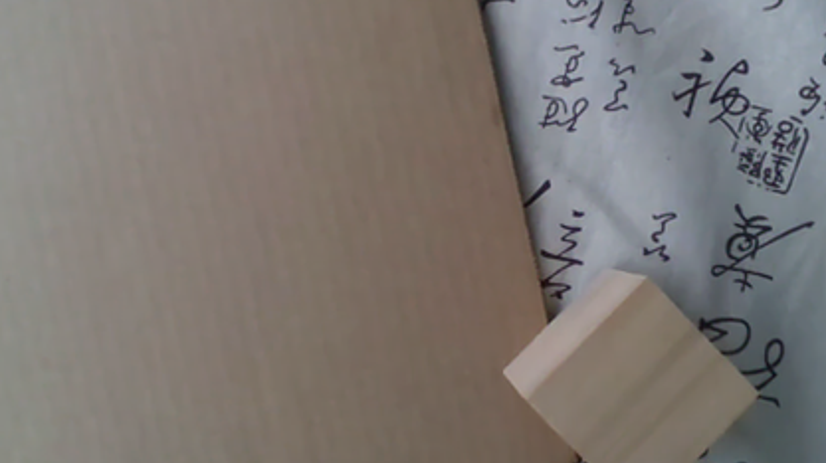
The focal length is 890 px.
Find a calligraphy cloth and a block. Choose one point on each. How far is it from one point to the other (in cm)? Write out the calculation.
Calligraphy cloth: at (817, 72), depth ≈ 36.1 cm
Block: at (619, 374), depth ≈ 30.6 cm
Difference in the image plane ≈ 14.3 cm
Depth difference = 36.1 − 30.6 = 5.5 cm
Straight-line distance = √(difference in the image plane² + depth difference²) = √(14.3² + 5.5²) = 15.3 cm
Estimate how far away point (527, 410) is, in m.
0.361
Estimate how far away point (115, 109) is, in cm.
35.4
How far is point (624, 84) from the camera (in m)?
0.362
